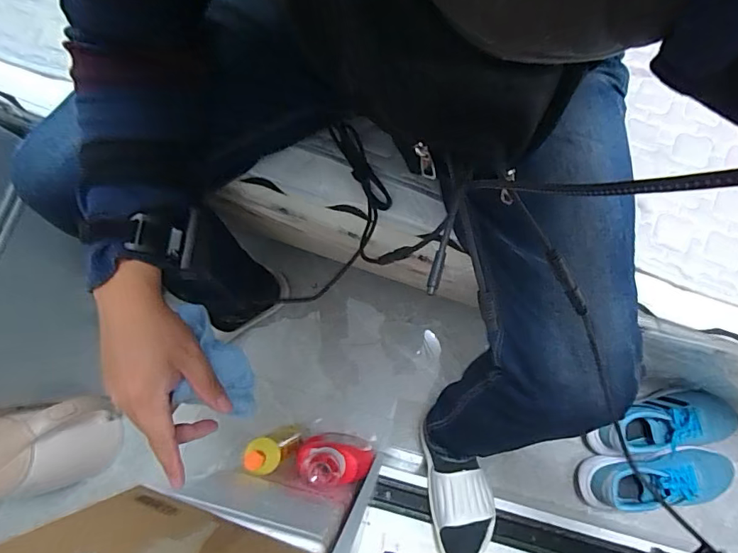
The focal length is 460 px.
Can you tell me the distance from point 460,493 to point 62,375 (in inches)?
35.09

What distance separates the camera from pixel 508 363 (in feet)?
1.550

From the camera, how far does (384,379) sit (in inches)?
40.79

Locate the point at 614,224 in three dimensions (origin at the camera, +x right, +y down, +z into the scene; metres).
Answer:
(0.246, -0.052, 0.441)

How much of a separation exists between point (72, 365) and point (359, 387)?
0.652 m

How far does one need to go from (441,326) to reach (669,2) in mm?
901

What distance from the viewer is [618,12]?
0.181 meters

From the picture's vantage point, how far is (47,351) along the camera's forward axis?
108.3 centimetres

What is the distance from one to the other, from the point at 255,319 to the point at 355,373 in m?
0.253

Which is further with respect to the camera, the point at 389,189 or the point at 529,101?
the point at 389,189

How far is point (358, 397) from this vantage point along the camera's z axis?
1.035 meters

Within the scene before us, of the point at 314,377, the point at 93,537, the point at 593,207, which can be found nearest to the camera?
the point at 593,207

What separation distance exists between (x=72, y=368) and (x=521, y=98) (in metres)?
1.152

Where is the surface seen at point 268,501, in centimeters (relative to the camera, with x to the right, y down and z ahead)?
(-16.2, 37.4, 79.0)

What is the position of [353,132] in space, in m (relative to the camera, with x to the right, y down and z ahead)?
(-0.018, -0.182, 0.591)

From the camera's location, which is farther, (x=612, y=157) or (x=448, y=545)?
(x=448, y=545)

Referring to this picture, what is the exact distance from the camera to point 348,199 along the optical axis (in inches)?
24.33

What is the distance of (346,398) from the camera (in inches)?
40.82

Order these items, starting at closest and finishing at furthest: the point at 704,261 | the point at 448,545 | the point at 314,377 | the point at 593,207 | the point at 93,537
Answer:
the point at 593,207
the point at 93,537
the point at 704,261
the point at 448,545
the point at 314,377

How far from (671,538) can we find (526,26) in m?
1.062

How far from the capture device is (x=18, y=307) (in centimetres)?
105.3

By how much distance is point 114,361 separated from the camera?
1.453ft

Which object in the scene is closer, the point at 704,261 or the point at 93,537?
the point at 93,537
